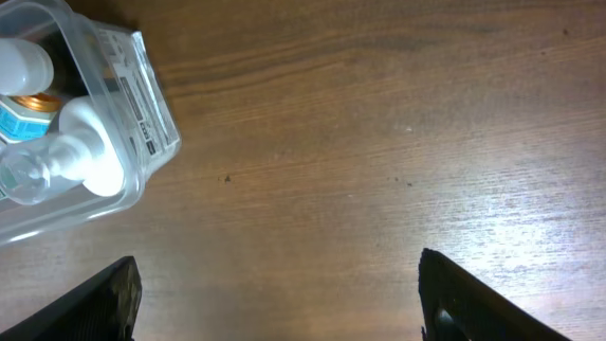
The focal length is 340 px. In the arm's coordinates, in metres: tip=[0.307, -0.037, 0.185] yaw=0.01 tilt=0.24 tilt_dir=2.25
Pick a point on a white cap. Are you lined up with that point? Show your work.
White cap: at (16, 69)
Where the gripper would land: (302, 135)
Error right in the image ≈ -0.146 m
Error up in the image ≈ 0.053 m
Image right, in the arm's axes = (cos(yaw), sin(yaw)) = (cos(0.01), sin(0.01)) = (1.000, 0.010)
Image up, in the arm's axes = (-sin(yaw), cos(yaw)) = (-0.010, 1.000)
Move = error right * image right + error up * image up = -0.146 * (1.000, 0.010) + 0.053 * (-0.010, 1.000) = (-0.147, 0.052) m
New position = tip + move = (0.307, -0.037) + (-0.147, 0.052) = (0.160, 0.015) m
Distance to move = sqrt((-0.147)^2 + 0.052^2) = 0.156 m
Lined up (within 0.02 m)? 0.156 >= 0.02, so no
